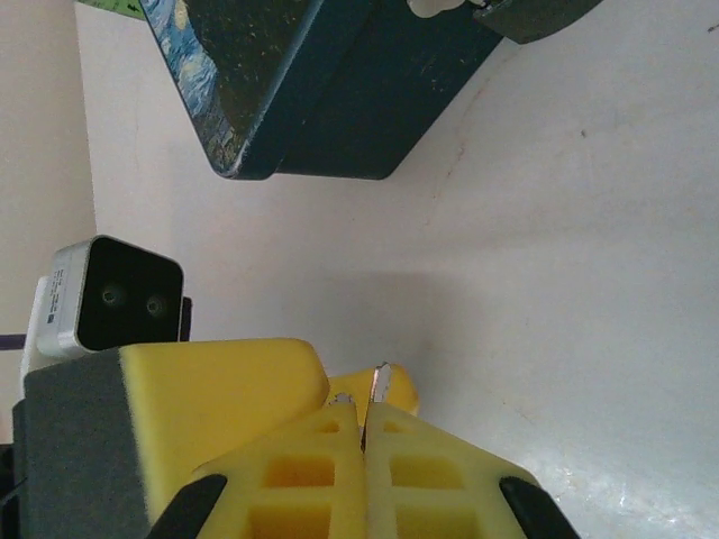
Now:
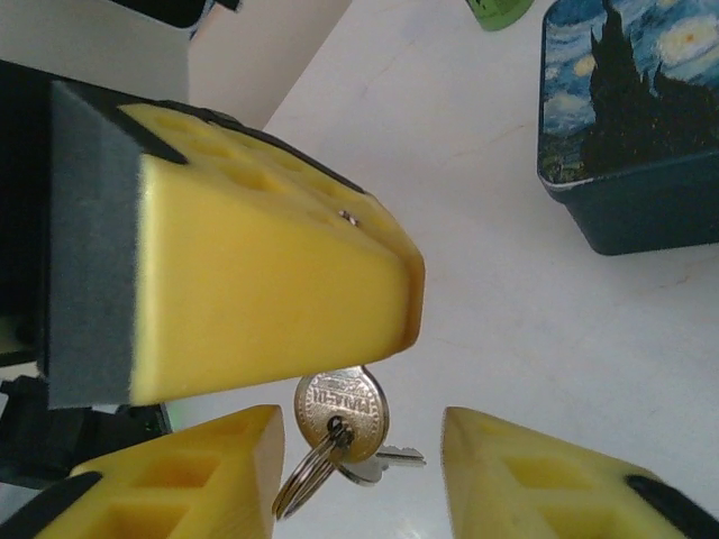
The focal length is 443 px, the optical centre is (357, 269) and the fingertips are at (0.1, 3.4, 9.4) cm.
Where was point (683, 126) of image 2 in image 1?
[272, 13]
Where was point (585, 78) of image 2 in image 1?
[187, 27]
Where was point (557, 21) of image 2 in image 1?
out of view
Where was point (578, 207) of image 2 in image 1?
[288, 166]
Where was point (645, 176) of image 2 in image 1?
[288, 96]
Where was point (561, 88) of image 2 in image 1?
[179, 56]
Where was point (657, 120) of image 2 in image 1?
[252, 24]
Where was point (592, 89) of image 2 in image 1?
[197, 34]
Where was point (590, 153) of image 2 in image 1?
[231, 110]
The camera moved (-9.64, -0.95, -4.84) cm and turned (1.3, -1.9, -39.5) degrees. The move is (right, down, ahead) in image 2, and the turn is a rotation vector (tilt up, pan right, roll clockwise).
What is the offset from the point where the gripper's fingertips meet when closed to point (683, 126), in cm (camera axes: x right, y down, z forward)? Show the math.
Match in image 1: (272, 13)
Lens distortion: small
Without the rotation = (272, 13) rotated by (-1.3, 1.9, 39.5) degrees = (463, 35)
Parallax in x = 463 - 683 = -220 px
Pixels from centre = 463 - 357 = 106 px
Depth = (focal length * move right - pixels from centre * move ahead) / parallax = (443 * (-9.64) - 106 * (-4.84)) / (-220) = (-4270.52 - (-513.04)) / (-220) = -3757.48 / (-220) = 17.1 cm
Right of the camera ≈ 12.8 cm
Down from the camera ≈ -5.6 cm
Offset = (right, down, depth) - fingertips = (12.8, -5.6, 17.1) - (0.1, 3.4, 9.4) = (12.7, -9.0, 7.7) cm
Would closing now pinch that exact spot? no
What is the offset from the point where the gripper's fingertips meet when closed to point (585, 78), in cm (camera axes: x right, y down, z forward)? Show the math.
Match in image 1: (187, 27)
Lens distortion: small
Without the rotation = (187, 27) rotated by (-1.3, 1.9, 39.5) degrees = (389, -6)
Parallax in x = 389 - 585 = -196 px
Pixels from centre = 389 - 357 = 32 px
Depth = (focal length * move right - pixels from centre * move ahead) / parallax = (443 * (-9.64) - 32 * (-4.84)) / (-196) = (-4270.52 - (-154.88)) / (-196) = -4115.64 / (-196) = 21.0 cm
Right of the camera ≈ 11.0 cm
Down from the camera ≈ -9.2 cm
Offset = (right, down, depth) - fingertips = (11.0, -9.2, 21.0) - (0.1, 3.4, 9.4) = (10.9, -12.6, 11.6) cm
Would closing now pinch that exact spot? no
